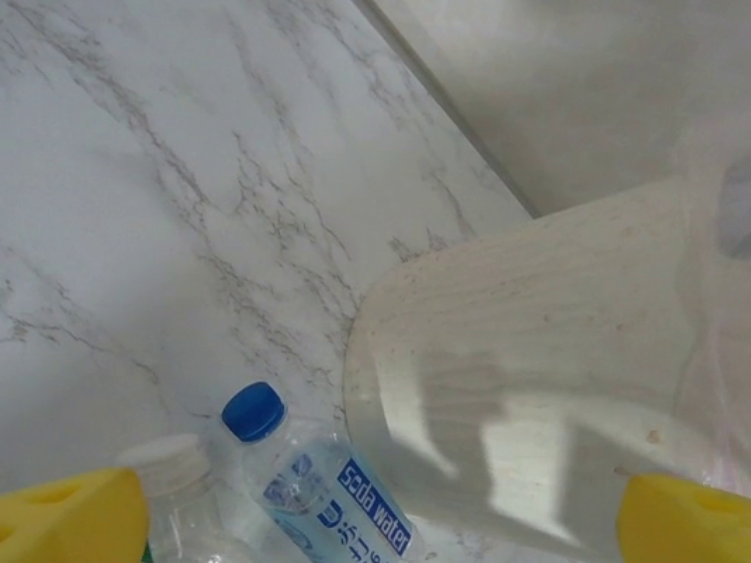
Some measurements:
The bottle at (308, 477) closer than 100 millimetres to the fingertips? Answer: no
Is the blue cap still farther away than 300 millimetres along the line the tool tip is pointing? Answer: no
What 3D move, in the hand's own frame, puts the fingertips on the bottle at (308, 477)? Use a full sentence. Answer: It's 42 millimetres to the left, 152 millimetres down and 158 millimetres forward.
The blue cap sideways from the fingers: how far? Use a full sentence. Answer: Laterally, the blue cap lies away from the gripper tips by 70 millimetres to the left.
